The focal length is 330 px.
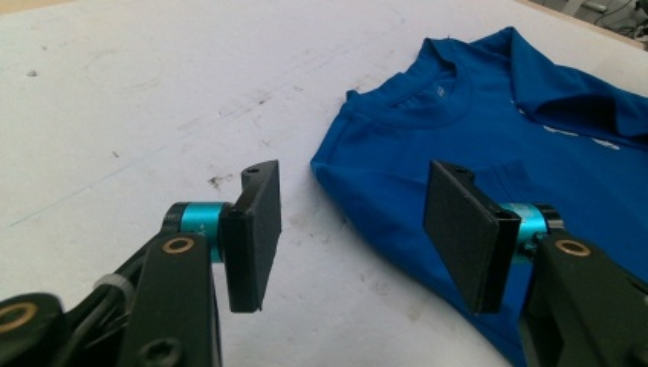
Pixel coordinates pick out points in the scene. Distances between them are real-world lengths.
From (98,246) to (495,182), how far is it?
0.218 m

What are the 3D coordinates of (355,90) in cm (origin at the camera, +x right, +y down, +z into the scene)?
(2.2, -6.4, 23.1)

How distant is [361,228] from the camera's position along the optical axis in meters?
0.162

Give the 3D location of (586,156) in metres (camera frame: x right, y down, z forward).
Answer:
(0.189, -0.019, 0.238)

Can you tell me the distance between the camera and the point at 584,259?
0.067 meters

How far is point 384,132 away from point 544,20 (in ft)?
1.183

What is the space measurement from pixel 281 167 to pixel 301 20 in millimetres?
197

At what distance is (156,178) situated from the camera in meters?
0.176

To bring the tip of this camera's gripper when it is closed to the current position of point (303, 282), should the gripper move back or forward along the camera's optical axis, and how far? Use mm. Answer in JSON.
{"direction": "forward", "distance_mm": 38}

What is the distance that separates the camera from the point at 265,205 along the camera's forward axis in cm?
9.2

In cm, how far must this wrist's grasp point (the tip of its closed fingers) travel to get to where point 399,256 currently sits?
5.9

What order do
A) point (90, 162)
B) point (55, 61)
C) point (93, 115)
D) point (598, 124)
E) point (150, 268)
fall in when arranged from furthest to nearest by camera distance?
point (598, 124) > point (55, 61) > point (93, 115) > point (90, 162) > point (150, 268)

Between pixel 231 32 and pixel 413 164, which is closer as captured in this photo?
pixel 413 164

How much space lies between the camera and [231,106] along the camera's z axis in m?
0.224

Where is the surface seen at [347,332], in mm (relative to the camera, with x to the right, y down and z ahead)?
(10, 62, 138)

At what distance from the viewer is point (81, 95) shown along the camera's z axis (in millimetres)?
211

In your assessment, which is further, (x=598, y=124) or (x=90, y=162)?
(x=598, y=124)

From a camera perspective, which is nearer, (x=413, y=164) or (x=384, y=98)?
(x=413, y=164)

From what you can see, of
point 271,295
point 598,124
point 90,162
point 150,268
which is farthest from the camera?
point 598,124

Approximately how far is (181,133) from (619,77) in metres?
0.425

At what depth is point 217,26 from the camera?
292mm

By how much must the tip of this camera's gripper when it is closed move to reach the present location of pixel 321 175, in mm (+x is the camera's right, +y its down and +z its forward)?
(-11, -6, 57)

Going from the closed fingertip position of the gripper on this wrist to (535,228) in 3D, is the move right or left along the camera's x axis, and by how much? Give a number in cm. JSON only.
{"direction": "right", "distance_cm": 4.1}

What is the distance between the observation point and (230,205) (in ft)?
0.275

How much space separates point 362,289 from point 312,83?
0.540 ft

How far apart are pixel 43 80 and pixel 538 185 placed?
327mm

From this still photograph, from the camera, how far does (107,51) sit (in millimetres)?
246
